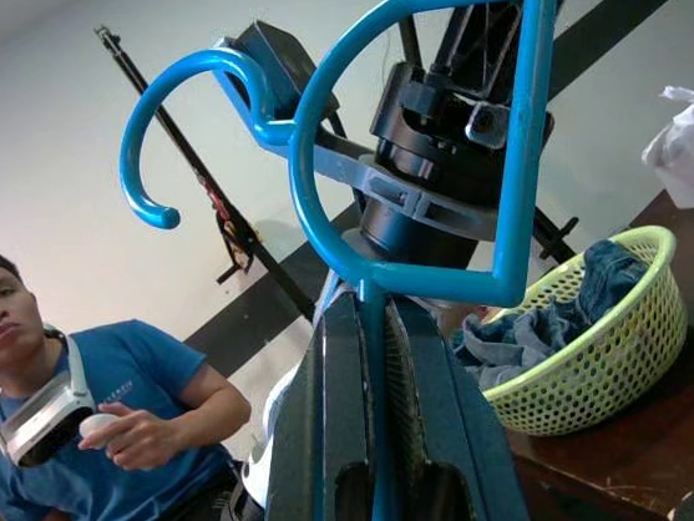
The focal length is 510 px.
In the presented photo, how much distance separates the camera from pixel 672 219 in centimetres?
83.9

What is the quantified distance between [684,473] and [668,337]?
5.52 inches

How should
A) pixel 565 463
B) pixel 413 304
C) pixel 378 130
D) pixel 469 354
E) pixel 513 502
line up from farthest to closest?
pixel 469 354 → pixel 565 463 → pixel 378 130 → pixel 413 304 → pixel 513 502

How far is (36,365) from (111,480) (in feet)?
0.877

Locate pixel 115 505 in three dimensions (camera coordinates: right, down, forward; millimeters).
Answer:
(-449, 473, 972)

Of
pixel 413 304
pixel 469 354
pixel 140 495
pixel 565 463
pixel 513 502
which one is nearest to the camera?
pixel 513 502

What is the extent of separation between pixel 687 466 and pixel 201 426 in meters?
0.784

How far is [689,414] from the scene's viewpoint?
0.428 metres

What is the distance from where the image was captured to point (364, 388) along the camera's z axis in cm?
7.5

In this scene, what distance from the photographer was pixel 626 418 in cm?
48.1

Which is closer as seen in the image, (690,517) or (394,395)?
(394,395)

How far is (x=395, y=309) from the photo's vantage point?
9.4 centimetres

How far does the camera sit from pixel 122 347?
1.051 meters

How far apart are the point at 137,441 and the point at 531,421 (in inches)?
22.35

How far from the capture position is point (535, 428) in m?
0.515

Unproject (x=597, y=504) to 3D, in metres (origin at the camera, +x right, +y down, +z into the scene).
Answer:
(0.219, 0.213, 0.454)

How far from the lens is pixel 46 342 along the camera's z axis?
0.979 m

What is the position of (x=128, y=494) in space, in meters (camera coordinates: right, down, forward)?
(-0.426, 0.455, 0.980)

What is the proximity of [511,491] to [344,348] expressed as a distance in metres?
0.031

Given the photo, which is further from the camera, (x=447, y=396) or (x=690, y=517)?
(x=690, y=517)

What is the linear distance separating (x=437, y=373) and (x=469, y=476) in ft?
0.054

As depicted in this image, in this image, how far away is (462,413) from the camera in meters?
0.072

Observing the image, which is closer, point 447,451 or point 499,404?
point 447,451
